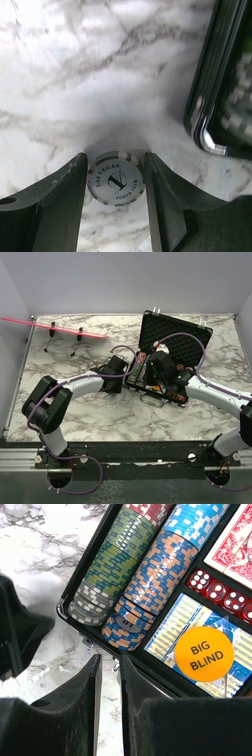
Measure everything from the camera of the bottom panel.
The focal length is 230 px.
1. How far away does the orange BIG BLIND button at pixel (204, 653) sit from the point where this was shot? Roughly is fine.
around 20cm
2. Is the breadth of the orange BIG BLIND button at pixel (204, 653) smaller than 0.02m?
no
